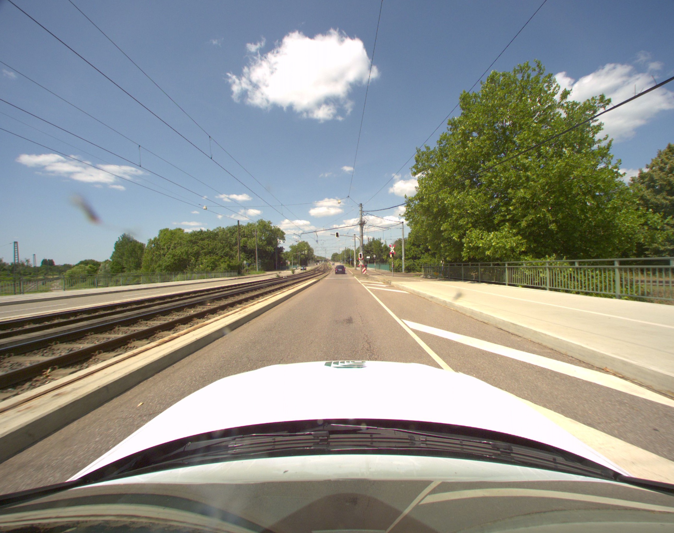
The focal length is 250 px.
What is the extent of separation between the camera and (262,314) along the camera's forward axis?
8.20 m

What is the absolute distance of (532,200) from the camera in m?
12.8

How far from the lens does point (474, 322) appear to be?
6.67m

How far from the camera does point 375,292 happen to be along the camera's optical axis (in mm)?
14255

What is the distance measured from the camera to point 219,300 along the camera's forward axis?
37.2 feet

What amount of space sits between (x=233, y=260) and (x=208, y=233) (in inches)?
367

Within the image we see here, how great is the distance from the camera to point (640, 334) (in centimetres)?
423

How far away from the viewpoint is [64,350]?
4.54 metres

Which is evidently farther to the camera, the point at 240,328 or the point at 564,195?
the point at 564,195

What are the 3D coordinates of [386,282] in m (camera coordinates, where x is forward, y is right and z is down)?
(22.13, 3.94, 1.54)

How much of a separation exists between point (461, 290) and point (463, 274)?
6475 mm

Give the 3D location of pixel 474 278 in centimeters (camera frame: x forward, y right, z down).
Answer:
(1621, 857, 85)

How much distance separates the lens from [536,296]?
8.87 m

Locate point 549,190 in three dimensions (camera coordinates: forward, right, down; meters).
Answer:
(12.93, 10.64, -3.76)

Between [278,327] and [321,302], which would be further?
[321,302]

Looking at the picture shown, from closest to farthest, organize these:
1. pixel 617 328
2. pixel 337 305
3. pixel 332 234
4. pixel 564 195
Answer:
pixel 617 328, pixel 337 305, pixel 564 195, pixel 332 234

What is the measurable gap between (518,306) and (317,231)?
36705mm

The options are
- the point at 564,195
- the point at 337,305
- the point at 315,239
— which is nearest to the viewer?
the point at 337,305

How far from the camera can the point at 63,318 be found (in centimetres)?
766

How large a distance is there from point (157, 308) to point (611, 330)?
38.2 ft

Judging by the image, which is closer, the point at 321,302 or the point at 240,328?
the point at 240,328

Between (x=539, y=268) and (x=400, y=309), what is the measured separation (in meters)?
8.70

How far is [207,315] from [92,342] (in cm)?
263
